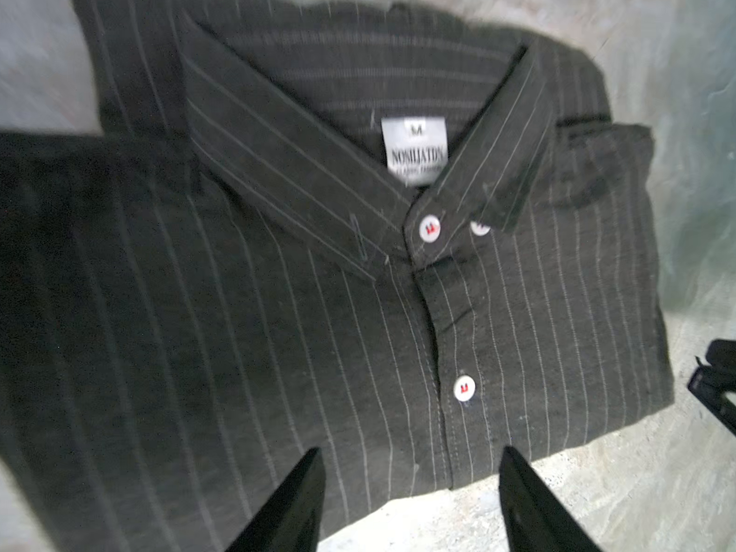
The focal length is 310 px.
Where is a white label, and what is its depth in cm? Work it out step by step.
Pixel: (415, 141)
Opposite edges: (386, 153), (446, 149)
Size in pixels = sqrt((446 - 386)^2 + (153 - 149)^2) = 60 px
True size: about 3.1 cm
Distance from the camera = focal length * true size / size in pixels = 310 * 3.1 / 60 = 16.0 cm
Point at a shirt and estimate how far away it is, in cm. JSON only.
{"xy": [223, 312], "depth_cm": 13.5}
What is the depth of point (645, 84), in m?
0.259
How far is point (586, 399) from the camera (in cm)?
19.4
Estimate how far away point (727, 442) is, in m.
0.319
